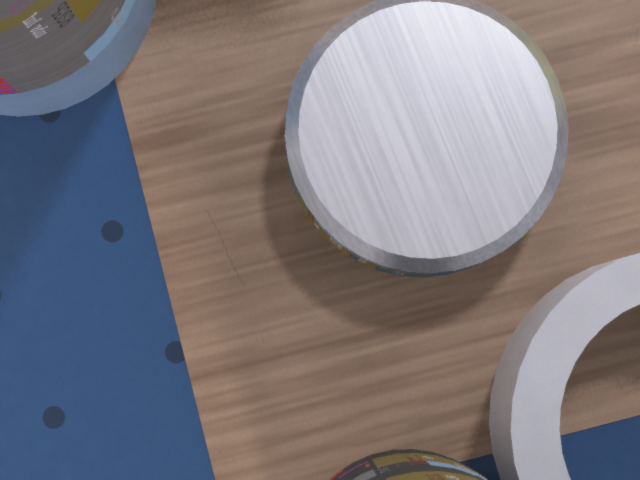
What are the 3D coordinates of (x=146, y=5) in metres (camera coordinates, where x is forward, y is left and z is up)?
(0.464, 0.054, 0.072)

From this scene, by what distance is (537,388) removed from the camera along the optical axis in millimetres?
427

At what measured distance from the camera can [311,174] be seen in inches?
17.47

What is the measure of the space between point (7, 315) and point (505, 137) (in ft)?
0.544

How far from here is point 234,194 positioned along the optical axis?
1.569 feet

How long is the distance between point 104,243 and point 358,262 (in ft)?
0.266

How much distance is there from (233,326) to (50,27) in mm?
129

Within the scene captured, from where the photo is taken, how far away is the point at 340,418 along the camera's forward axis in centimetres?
47.3

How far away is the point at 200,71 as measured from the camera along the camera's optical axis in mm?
481

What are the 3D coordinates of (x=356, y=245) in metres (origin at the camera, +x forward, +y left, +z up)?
(0.445, -0.011, -0.002)

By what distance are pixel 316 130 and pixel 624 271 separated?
0.099 meters

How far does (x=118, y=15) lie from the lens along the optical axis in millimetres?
429

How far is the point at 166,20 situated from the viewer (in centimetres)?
48.2

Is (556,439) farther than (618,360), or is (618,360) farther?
(618,360)

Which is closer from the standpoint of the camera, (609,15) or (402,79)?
(402,79)

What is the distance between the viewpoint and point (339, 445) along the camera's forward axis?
1.551ft
